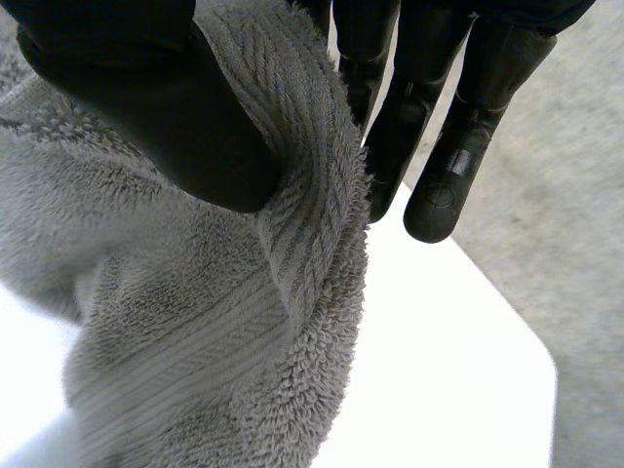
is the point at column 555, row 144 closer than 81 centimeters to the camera Yes
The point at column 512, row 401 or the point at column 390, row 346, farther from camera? The point at column 512, row 401
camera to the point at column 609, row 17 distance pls 50.4 centimeters
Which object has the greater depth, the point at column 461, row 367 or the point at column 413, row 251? The point at column 413, row 251
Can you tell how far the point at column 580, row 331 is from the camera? 63.8 centimeters
